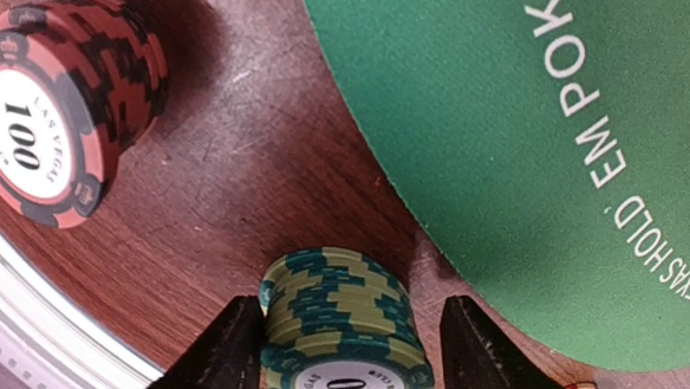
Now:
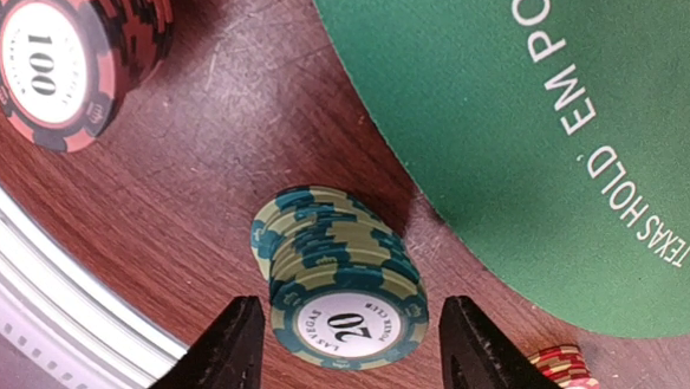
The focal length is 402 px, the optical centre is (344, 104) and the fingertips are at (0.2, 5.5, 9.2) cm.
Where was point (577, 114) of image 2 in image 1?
[607, 167]
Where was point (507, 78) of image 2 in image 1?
[537, 135]
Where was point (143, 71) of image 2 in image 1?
[137, 133]
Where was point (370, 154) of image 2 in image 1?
[387, 215]
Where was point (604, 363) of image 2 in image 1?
out of view
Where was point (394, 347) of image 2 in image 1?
out of view
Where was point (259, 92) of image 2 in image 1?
[266, 152]
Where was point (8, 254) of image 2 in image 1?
[9, 295]
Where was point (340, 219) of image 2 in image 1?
[347, 282]
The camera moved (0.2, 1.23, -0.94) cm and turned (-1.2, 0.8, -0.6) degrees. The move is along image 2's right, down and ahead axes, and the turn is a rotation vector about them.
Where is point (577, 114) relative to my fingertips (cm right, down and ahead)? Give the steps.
Same point in image 1: (607, 167)
Lens distortion: too large to triangulate
Depth by eye ≈ 9.8 cm
Right of the camera ≈ 6.4 cm
Down from the camera ≈ 0.3 cm
From the fingertips = (right, down, depth) − fingertips = (6.4, 0.3, 9.8) − (0.2, 5.5, 9.2) = (6.2, -5.2, 0.6) cm
Would the fingertips close on that exact spot? no
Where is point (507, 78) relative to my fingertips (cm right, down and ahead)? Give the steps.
Same point in image 1: (537, 135)
Lens distortion: significant, but it mostly cancels in the depth
Without the rotation = (537, 135) rotated by (1.2, -0.8, 0.6) degrees = (530, 128)
Disparity in y = 128 − 78 = 50 px
Pixels from centre = 128 − 104 = 24 px
Depth = (focal length × move down − pixels from centre × move ahead) ÷ disparity = (402 × 1.23 − 24 × (-0.94)) ÷ 50 = (494.46 − (-22.56)) ÷ 50 = 517.02 ÷ 50 = 10.3 cm
Right of the camera ≈ 4.4 cm
Down from the camera ≈ -0.7 cm
From the fingertips = (right, down, depth) − fingertips = (4.4, -0.7, 10.3) − (0.2, 5.5, 9.2) = (4.2, -6.2, 1.1) cm
Would the fingertips close on that exact spot? no
